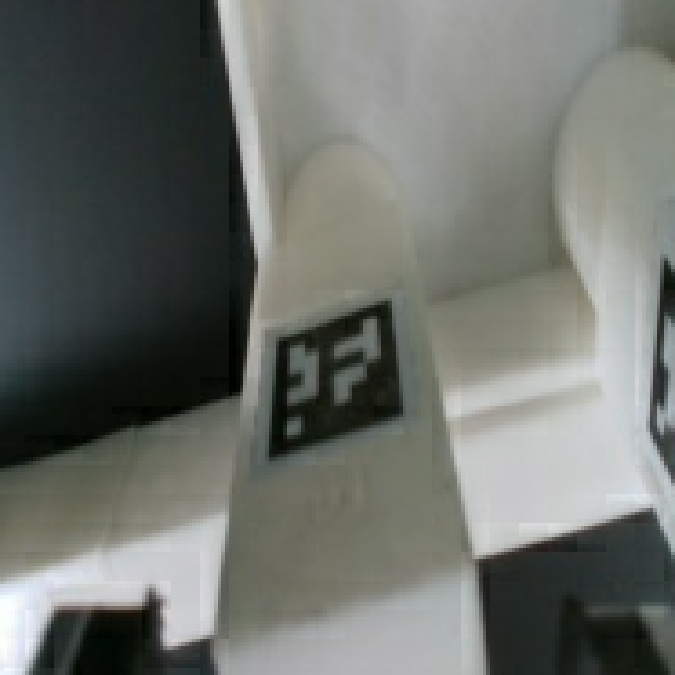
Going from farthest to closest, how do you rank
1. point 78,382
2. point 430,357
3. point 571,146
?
point 78,382 > point 571,146 > point 430,357

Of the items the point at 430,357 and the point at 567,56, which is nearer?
the point at 430,357

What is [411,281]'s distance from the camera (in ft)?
0.338

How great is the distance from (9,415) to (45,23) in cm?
6.5

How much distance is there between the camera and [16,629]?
13.9cm

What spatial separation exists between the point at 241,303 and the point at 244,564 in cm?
8.4

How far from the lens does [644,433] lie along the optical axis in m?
0.108

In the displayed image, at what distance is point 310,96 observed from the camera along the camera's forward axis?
0.136 metres

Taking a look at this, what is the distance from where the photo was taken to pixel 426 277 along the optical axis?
150 millimetres

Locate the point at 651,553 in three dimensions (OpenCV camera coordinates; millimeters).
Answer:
(96, 37, 179)

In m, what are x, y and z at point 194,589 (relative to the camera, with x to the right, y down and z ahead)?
(-0.034, 0.034, 0.137)

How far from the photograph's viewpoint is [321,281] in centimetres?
10.8

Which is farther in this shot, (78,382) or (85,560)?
(78,382)

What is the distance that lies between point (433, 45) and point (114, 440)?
10.4cm

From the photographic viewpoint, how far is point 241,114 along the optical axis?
0.110 meters

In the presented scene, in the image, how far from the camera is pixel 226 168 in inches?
5.59

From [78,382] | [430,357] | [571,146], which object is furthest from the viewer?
[78,382]

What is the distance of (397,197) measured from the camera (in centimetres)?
13.7

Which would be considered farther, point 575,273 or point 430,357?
point 575,273

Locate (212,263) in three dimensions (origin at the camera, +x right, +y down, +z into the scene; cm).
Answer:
(-3.3, -1.1, 14.9)

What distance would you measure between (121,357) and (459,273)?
9.2 cm

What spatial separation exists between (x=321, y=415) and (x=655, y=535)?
0.138 m

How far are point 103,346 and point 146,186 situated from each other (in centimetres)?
3.0
